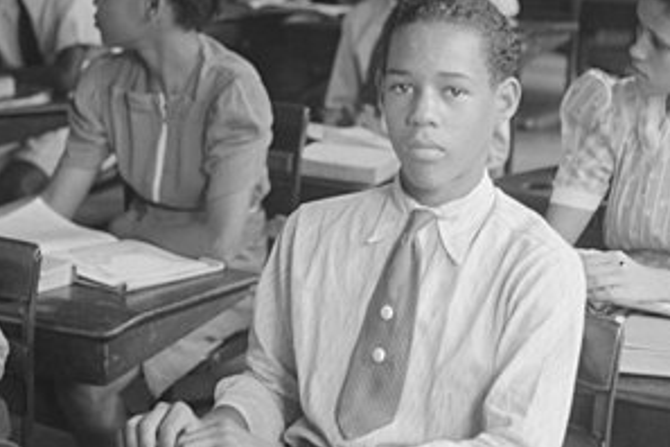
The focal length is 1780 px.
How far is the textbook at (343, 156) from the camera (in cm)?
381.1
